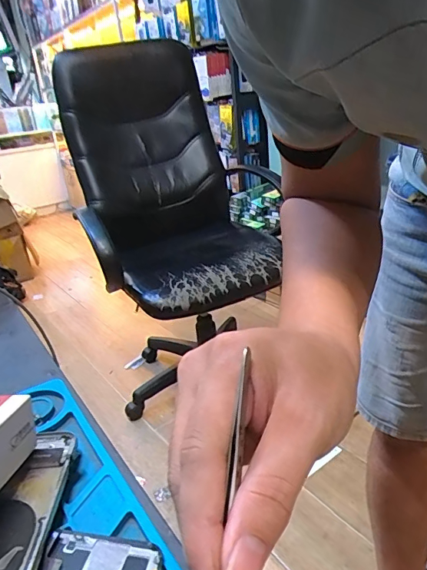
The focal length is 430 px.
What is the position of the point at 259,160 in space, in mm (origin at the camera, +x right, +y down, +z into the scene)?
(239, -647, 2255)

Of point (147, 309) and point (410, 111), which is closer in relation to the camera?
point (410, 111)

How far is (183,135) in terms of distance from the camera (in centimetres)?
154.5

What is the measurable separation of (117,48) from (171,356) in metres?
1.130

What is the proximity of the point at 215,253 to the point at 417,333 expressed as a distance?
3.239 ft

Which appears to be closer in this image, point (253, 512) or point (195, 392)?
point (253, 512)

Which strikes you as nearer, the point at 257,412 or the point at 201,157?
the point at 257,412

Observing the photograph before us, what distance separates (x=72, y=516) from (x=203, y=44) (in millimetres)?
2279

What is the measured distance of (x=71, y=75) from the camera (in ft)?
4.387

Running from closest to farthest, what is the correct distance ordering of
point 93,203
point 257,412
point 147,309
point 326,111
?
point 257,412, point 326,111, point 147,309, point 93,203

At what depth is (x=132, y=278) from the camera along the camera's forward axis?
1.251 meters

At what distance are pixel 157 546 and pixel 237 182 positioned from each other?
2.280 meters

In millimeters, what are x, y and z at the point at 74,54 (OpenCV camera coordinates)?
(-431, -715, 1343)

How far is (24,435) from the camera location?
0.234 metres

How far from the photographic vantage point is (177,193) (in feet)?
5.116

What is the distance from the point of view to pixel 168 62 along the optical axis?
1.487m

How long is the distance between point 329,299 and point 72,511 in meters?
0.195

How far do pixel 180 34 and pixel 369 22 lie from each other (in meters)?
2.199

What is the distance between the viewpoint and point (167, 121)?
1.510 metres

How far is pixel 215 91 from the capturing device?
7.035 feet

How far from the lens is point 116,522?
210 mm

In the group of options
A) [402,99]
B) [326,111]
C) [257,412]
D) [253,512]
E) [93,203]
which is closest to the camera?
[253,512]

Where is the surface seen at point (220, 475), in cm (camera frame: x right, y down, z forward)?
(0.3, 7.4, 16.9)
